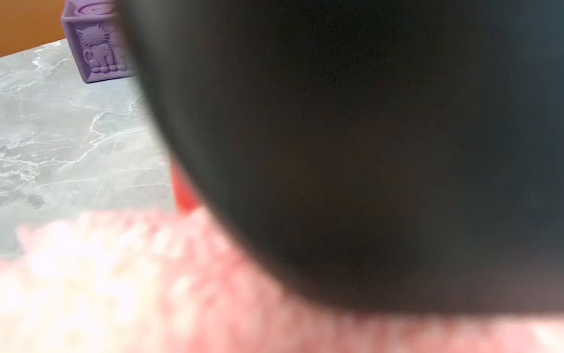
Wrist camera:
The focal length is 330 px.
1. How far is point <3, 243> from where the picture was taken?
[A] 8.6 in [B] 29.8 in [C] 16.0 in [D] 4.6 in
[A] 8.6 in
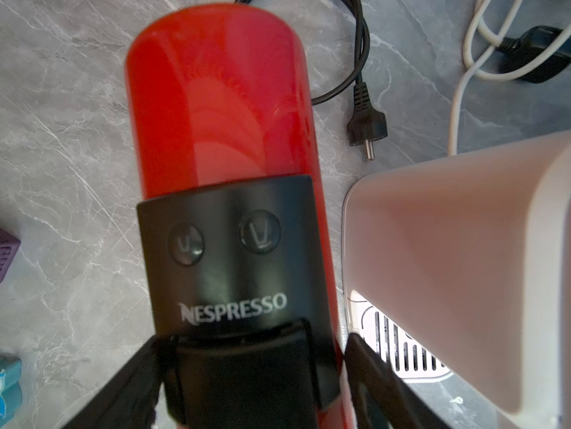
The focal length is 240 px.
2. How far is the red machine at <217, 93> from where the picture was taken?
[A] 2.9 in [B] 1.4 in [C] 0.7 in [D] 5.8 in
[A] 2.9 in
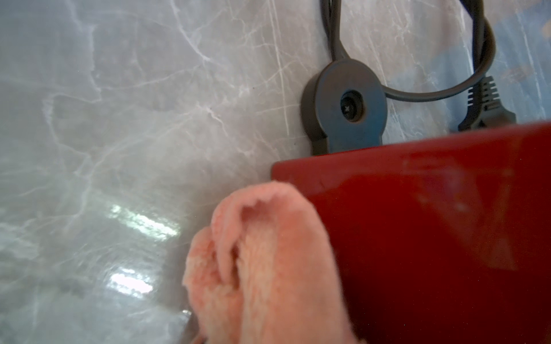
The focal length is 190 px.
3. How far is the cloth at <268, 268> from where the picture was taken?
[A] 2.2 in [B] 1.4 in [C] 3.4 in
[A] 2.2 in
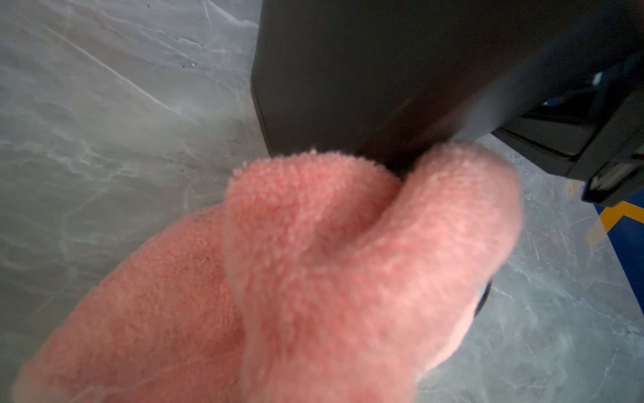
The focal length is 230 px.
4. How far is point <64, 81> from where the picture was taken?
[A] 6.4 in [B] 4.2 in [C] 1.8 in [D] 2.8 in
[B] 4.2 in
